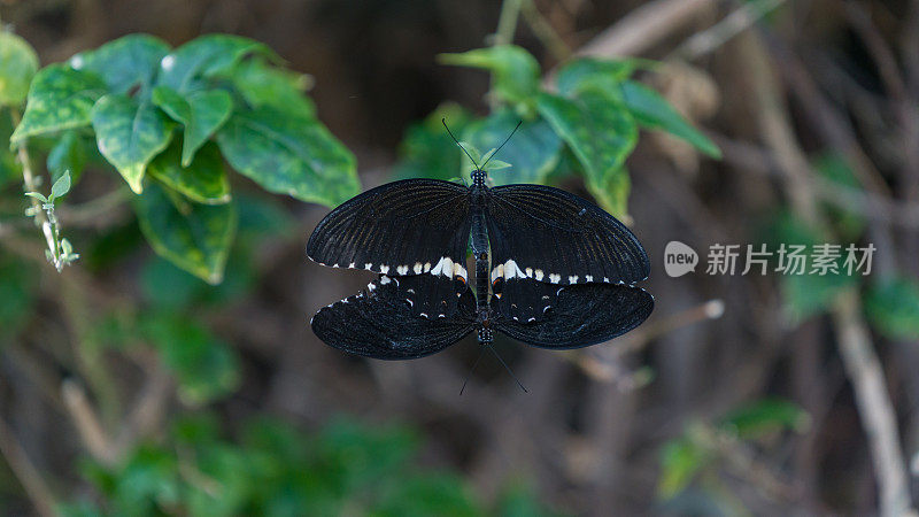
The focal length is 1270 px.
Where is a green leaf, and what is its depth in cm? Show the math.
Pixel: (290, 155)
Endpoints: (223, 126), (360, 187)
Size in the image = sqrt((360 - 223)^2 + (187 - 126)^2) = 150 px
Actual size ≈ 4.1 cm
Depth = focal length * actual size / size in the image = 1270 * 4.1 / 150 = 34.7 cm
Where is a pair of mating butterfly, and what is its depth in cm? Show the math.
Pixel: (514, 272)
Endpoints: (307, 252), (648, 269)
Size in the image = sqrt((648 - 307)^2 + (269 - 252)^2) = 341 px
Actual size ≈ 8.7 cm
Depth = focal length * actual size / size in the image = 1270 * 8.7 / 341 = 32.4 cm
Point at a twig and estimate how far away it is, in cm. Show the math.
Pixel: (33, 187)
Endpoints: (10, 108), (58, 270)
Size in the image = sqrt((58 - 10)^2 + (270 - 108)^2) = 169 px
Actual size ≈ 4.5 cm
Depth = focal length * actual size / size in the image = 1270 * 4.5 / 169 = 33.8 cm
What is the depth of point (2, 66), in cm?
34.9
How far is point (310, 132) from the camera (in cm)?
35.6
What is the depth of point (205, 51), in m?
0.358
